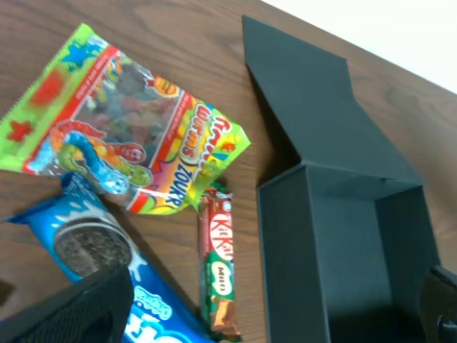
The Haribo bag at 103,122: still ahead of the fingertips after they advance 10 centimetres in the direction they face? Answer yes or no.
yes
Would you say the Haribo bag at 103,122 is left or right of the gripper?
left
